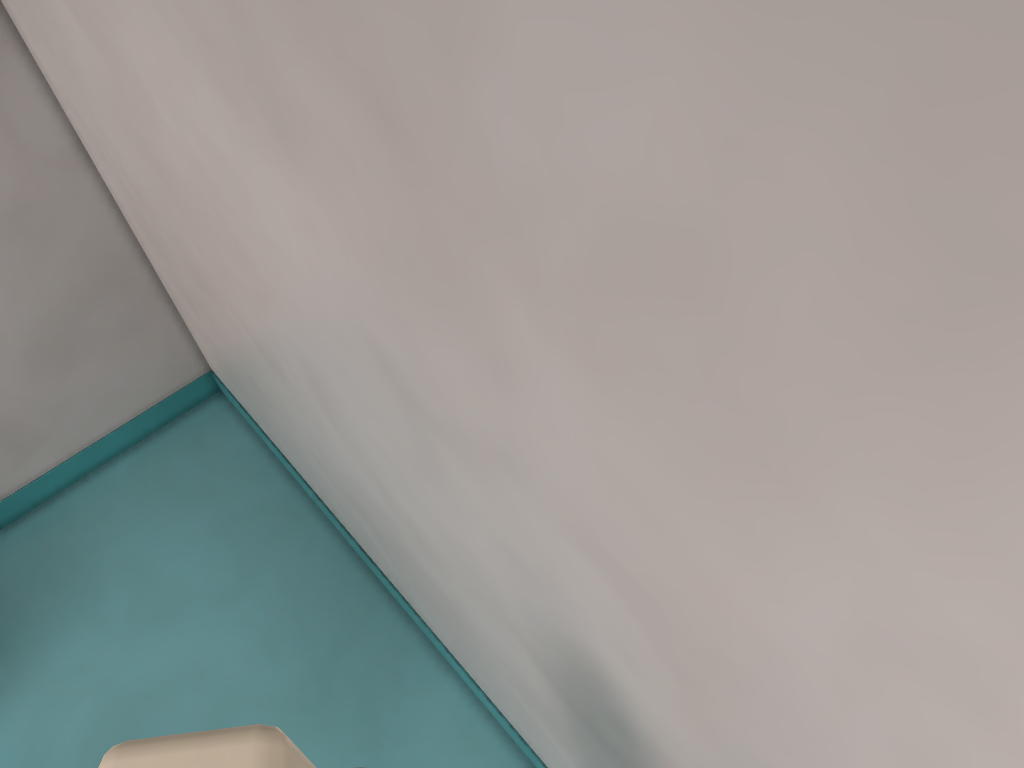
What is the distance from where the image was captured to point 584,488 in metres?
0.850

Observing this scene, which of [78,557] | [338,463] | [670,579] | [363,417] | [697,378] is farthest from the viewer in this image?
[78,557]

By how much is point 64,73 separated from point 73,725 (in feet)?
5.439

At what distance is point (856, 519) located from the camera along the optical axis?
1.716 ft

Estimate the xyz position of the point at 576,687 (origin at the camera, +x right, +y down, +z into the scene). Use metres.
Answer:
(0.098, 0.462, 1.372)

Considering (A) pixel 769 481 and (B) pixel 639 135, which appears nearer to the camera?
(B) pixel 639 135

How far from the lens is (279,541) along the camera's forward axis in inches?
105.93

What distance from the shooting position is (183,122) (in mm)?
1294

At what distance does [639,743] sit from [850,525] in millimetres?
838

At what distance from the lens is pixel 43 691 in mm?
2471

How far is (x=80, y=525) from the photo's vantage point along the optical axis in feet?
9.201

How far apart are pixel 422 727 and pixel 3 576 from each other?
140.3 cm

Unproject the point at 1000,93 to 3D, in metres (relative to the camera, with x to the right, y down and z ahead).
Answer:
(0.167, -0.099, 0.308)

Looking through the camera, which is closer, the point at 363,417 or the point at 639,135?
the point at 639,135

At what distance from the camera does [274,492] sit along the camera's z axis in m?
2.804

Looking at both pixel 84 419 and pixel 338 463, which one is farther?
pixel 84 419

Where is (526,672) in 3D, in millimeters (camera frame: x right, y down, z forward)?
(26, 522, 1630)

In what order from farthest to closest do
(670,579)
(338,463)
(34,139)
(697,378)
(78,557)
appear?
1. (78,557)
2. (34,139)
3. (338,463)
4. (670,579)
5. (697,378)

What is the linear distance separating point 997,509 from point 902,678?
0.208 metres

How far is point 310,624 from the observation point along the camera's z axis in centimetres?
251.0

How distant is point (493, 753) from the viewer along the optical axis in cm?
223.8

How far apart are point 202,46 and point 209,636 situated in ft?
6.317

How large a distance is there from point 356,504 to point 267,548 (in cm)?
68.9
